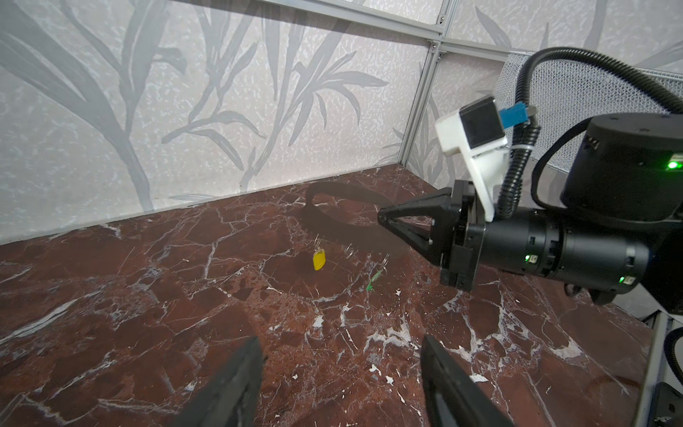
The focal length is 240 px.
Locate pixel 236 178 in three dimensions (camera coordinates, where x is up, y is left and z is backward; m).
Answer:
(0.083, 0.267, -0.614)

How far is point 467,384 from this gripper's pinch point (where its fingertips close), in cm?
4.5

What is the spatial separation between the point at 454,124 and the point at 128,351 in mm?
447

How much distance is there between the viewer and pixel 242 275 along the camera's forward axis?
0.420 m

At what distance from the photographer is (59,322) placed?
32.1 centimetres

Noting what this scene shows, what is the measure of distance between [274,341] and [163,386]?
0.433 feet

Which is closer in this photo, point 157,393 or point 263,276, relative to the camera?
point 157,393

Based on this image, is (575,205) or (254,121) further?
(254,121)

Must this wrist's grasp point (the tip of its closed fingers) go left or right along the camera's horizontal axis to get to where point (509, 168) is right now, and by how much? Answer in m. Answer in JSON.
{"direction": "right", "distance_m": 0.136}

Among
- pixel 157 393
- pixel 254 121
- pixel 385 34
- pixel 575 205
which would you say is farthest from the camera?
pixel 385 34

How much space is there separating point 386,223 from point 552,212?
0.482 feet

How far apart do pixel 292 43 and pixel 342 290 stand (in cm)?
50.3

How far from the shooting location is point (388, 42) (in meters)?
0.667

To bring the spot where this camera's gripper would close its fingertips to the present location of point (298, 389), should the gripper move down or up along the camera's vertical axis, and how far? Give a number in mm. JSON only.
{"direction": "down", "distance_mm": 158}

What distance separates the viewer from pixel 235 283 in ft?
1.334

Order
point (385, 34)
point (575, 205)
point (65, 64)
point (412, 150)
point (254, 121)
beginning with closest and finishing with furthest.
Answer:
point (575, 205) < point (65, 64) < point (254, 121) < point (385, 34) < point (412, 150)

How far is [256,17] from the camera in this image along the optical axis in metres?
0.471

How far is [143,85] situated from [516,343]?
76.9 centimetres

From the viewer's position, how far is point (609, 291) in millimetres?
190

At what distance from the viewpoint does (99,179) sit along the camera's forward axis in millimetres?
459

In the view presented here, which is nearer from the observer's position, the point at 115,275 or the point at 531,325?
the point at 115,275

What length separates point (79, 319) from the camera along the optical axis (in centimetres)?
32.8

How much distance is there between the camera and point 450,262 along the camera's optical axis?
209 mm

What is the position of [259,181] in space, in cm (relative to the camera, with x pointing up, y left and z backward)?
(7.9, 22.2, -65.6)

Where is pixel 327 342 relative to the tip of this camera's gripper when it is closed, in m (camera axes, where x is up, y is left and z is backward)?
(-0.128, 0.019, -0.260)

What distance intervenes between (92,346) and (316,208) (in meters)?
0.427

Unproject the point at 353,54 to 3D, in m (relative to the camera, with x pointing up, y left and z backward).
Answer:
(0.388, -0.035, -0.629)
